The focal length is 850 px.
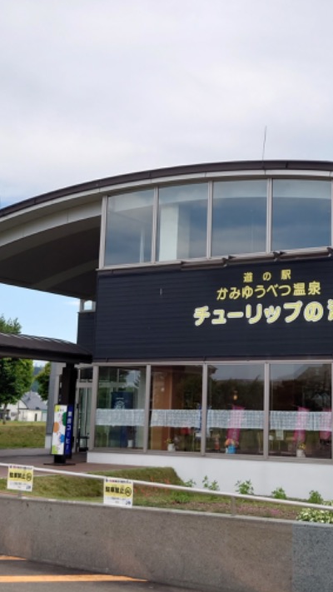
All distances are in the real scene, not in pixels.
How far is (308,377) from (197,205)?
5233mm

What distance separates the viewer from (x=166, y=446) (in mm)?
20487

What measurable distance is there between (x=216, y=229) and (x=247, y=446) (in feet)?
17.2

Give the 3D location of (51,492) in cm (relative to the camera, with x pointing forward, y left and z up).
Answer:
(1670, 220, -376)

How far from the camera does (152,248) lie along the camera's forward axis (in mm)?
21548

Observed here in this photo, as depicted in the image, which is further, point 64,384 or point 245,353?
point 64,384

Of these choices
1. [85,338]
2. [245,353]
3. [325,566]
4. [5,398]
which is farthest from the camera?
[5,398]

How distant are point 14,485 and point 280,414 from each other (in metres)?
9.12

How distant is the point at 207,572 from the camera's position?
9107 mm

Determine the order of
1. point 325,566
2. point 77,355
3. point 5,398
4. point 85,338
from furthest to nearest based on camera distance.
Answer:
point 5,398 > point 85,338 > point 77,355 > point 325,566

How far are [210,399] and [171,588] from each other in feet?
35.3

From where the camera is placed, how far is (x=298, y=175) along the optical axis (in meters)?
19.4

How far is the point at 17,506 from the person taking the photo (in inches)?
436

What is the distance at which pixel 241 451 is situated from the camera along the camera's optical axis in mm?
19359

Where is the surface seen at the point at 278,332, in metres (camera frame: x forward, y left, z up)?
(19.25, -2.54, -0.83)

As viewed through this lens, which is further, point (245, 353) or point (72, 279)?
point (72, 279)

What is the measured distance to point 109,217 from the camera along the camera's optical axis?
22.5 m

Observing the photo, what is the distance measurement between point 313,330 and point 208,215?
407cm

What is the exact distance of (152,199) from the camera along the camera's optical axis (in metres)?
21.8

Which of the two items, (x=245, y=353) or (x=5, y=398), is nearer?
(x=245, y=353)

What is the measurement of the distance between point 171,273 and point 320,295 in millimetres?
3992

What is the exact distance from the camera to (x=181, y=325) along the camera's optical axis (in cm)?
2065

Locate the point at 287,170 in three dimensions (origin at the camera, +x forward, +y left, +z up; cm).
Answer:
(1943, -279, 290)
